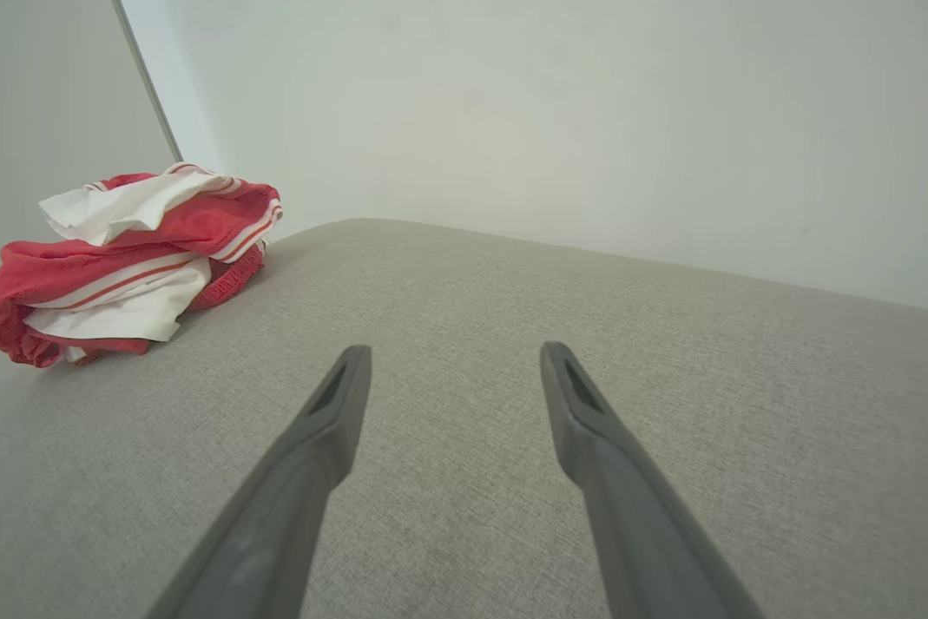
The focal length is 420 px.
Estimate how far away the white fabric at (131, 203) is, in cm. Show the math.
Real size ≈ 14.1 cm
Opposite edges: (52, 227), (225, 176)
Apparent size = √((225 - 52)² + (227 - 176)²) = 180 px
Distance = focal length × real size / apparent size = 420 × 14.1 / 180 = 32.9 cm
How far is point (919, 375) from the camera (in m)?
0.214
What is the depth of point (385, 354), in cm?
28.1
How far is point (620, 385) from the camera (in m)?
0.230
